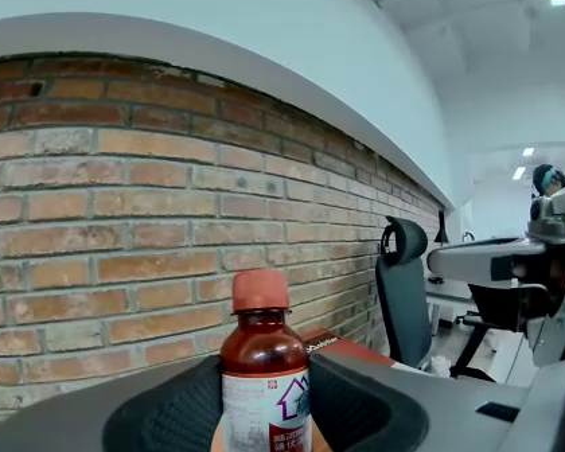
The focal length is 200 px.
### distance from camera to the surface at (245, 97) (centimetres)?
46.5

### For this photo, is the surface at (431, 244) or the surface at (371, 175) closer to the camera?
surface at (371, 175)

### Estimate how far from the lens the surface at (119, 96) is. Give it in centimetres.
28.8

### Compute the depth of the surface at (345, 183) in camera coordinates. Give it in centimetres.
70.1

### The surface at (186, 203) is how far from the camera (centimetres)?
36.5

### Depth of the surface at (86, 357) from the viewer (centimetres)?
21.2

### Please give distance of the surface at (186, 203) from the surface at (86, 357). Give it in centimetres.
34.3

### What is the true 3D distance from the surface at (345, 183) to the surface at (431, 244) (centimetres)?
132.6

